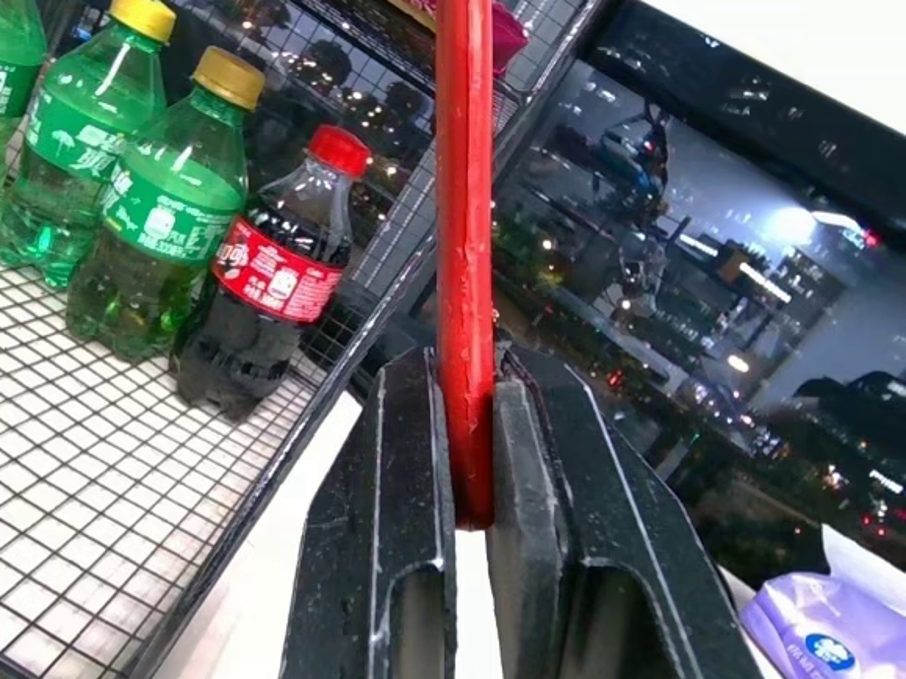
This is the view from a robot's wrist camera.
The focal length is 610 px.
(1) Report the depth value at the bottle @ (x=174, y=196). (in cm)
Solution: Approx. 27.2 centimeters.
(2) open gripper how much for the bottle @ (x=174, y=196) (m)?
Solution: Approx. 0.055 meters.
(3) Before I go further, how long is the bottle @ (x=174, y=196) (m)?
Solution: Approx. 0.148 meters.
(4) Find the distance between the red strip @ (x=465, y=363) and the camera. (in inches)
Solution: Approx. 3.0 inches.
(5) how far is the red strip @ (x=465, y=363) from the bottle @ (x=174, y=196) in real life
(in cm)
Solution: Approx. 23.0 centimeters.
